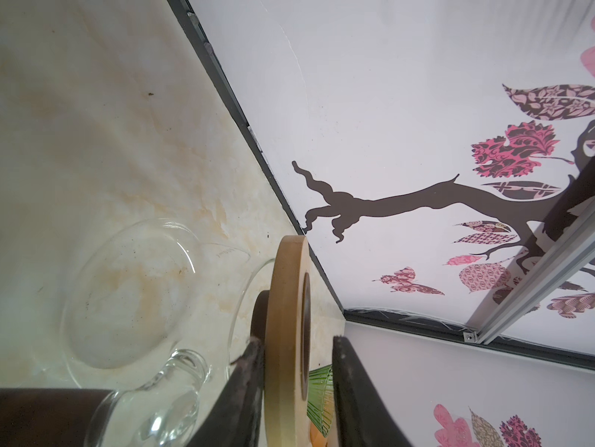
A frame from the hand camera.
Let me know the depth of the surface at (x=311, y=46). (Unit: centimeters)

24.7 cm

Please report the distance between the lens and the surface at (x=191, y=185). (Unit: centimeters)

23.0 cm

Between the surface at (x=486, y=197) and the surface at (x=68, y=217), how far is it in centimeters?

47.1 cm

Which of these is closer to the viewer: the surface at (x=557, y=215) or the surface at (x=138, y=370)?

the surface at (x=138, y=370)

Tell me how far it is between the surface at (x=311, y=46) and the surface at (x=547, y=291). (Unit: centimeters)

55.1 cm

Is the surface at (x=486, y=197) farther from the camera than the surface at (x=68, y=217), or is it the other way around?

the surface at (x=486, y=197)

